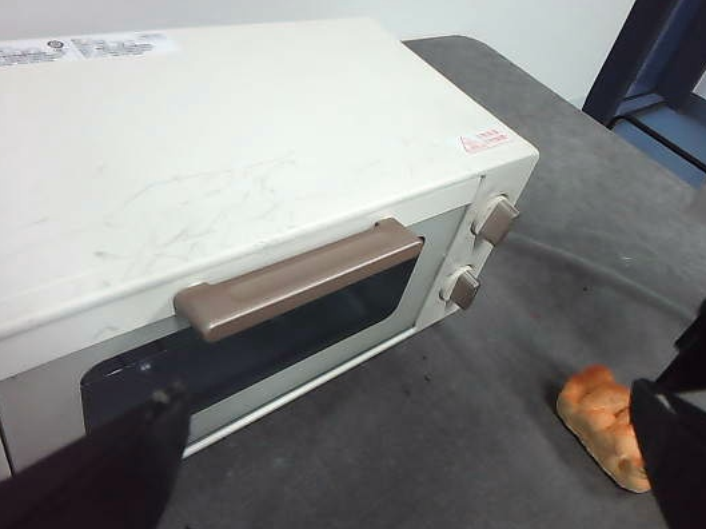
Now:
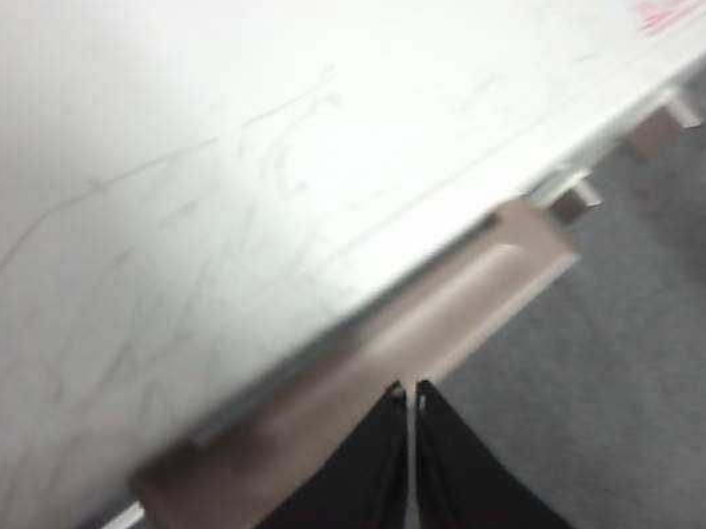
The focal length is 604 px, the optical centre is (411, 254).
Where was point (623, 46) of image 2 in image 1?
[453, 157]
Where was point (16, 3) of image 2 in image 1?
[145, 118]
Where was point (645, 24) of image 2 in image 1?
[469, 149]
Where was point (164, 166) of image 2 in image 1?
[207, 175]
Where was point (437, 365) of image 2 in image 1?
[339, 271]
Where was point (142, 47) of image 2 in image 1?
[201, 137]
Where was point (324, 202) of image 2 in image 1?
[283, 195]
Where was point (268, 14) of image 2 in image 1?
[262, 131]
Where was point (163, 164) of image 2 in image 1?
[207, 175]
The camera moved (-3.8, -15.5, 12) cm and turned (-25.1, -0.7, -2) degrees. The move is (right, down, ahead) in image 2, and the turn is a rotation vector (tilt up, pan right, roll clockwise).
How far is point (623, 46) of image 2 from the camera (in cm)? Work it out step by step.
In image 1: (453, 157)
Lens distortion: small
Without the rotation = (453, 157) rotated by (25.1, 0.7, 2) degrees = (479, -155)
Disparity in y = -155 - 46 = -201 px
Pixels from centre = -155 - 254 = -409 px
Depth = (focal length · move down - pixels from centre · move ahead) / disparity = (604 · (-15.5) - (-409) · 12) / (-201) = (-9362 - (-4908)) / (-201) = -4454 / (-201) = 22.2 cm
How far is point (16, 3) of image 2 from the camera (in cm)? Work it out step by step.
In image 1: (145, 118)
Lens distortion: small
Without the rotation = (145, 118) rotated by (25.1, 0.7, 2) degrees = (103, -225)
Disparity in y = -225 - 3 = -228 px
Pixels from centre = -225 - 254 = -479 px
Depth = (focal length · move down - pixels from centre · move ahead) / disparity = (604 · (-15.5) - (-479) · 12) / (-228) = (-9362 - (-5748)) / (-228) = -3614 / (-228) = 15.9 cm
